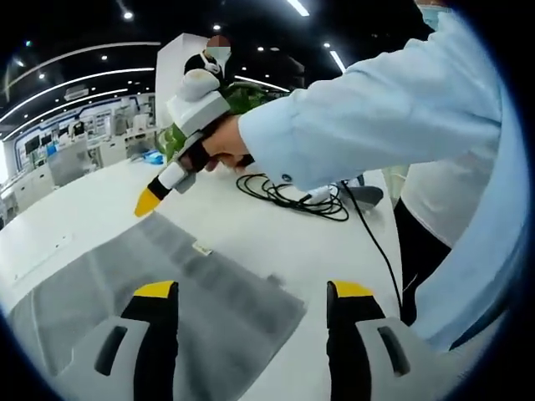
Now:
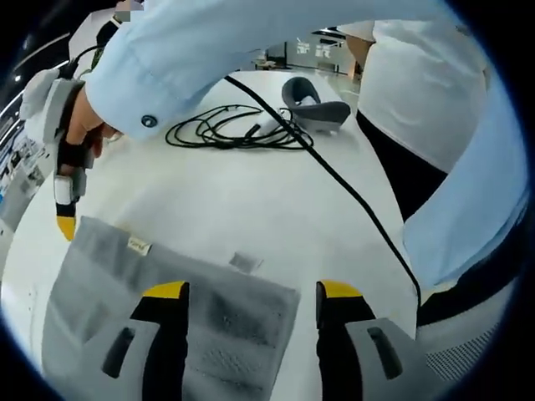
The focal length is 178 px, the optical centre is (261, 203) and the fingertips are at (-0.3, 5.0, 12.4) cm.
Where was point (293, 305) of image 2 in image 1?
[301, 313]
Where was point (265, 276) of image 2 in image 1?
[289, 291]
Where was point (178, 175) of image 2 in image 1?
[244, 214]
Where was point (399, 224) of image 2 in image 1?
[400, 287]
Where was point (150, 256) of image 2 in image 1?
[210, 257]
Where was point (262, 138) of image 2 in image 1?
[311, 205]
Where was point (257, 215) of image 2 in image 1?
[295, 255]
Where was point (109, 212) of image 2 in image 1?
[184, 220]
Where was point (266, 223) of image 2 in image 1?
[300, 261]
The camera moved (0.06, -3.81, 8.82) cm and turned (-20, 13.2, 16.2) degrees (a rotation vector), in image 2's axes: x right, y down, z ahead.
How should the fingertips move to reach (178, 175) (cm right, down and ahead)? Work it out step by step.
Match in image 1: (244, 214)
Lens distortion: too large to triangulate
Estimated depth ≈ 25.6 cm
Right of the camera ≈ -13.0 cm
Down from the camera ≈ -4.5 cm
From the fingertips = (right, down, depth) − fingertips = (-13.0, -4.5, 25.6) − (-0.3, 5.0, 12.4) = (-12.7, -9.5, 13.2) cm
If I closed now, would that point be between the fingertips? no
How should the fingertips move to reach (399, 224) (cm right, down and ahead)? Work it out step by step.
Match in image 1: (400, 287)
Lens distortion: too large to triangulate
Estimated depth ≈ 19.0 cm
Right of the camera ≈ 19.1 cm
Down from the camera ≈ 2.9 cm
From the fingertips = (right, down, depth) − fingertips = (19.1, 2.9, 19.0) − (-0.3, 5.0, 12.4) = (19.4, -2.1, 6.6) cm
If I closed now, would that point be between the fingertips? no
